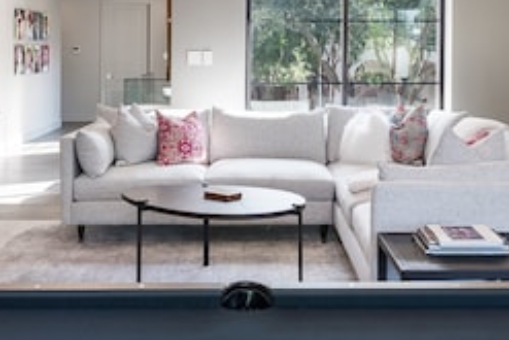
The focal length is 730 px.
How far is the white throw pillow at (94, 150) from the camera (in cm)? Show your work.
Edges: (94, 123), (94, 178)
Real size ~ 37.7 cm
Size in the image = 178 - 123 = 55 px
Depth = focal length * real size / size in the image = 730 * 37.7 / 55 = 500.4 cm
